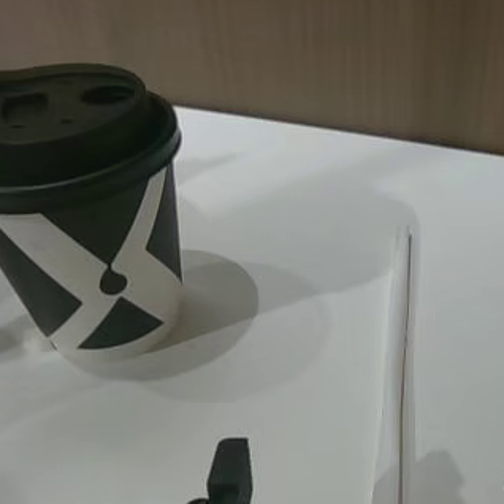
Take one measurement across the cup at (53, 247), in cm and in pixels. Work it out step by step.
Actual size ≈ 11.3 cm
Edge pixels: (53, 67), (53, 346)
Apparent size = 346 - 67 = 279 px
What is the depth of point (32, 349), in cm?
28.3
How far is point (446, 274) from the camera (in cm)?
32.3
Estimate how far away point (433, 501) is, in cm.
22.6
